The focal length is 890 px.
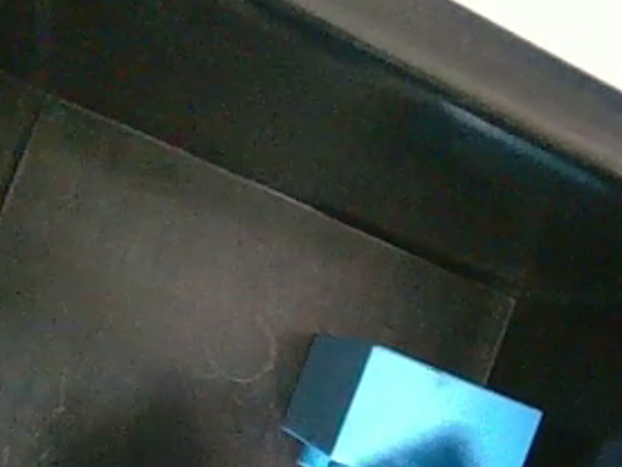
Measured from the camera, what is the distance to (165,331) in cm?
15.8

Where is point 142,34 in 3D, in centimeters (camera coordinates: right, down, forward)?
(-2.1, -2.4, 11.0)

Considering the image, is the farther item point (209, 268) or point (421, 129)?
point (209, 268)

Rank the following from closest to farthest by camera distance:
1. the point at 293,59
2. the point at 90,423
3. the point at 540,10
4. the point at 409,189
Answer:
the point at 293,59 < the point at 409,189 < the point at 90,423 < the point at 540,10

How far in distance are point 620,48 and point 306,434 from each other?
0.346ft

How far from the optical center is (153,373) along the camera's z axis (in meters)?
0.157

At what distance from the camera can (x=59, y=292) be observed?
0.503 ft

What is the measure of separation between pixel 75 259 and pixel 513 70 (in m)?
0.087

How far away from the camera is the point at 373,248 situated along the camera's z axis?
170 mm

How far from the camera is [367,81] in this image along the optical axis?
0.332 ft

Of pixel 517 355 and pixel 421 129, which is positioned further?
pixel 517 355

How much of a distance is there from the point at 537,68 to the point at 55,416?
10.0 centimetres

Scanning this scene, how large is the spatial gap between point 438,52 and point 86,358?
8.9 centimetres

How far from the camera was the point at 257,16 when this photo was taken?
94 mm

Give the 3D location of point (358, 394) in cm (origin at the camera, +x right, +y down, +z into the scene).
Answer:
(0.7, 2.5, 13.7)

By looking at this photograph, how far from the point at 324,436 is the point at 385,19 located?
72 millimetres

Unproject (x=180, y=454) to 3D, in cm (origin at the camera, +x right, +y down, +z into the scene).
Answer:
(-2.4, 4.0, 15.7)

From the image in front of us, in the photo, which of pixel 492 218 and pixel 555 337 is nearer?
pixel 492 218

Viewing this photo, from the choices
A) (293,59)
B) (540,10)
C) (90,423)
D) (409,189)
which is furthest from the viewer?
(540,10)

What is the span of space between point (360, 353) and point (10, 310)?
6.1cm

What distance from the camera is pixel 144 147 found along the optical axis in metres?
0.158

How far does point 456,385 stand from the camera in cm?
14.2

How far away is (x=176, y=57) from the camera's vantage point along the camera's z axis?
4.50 inches
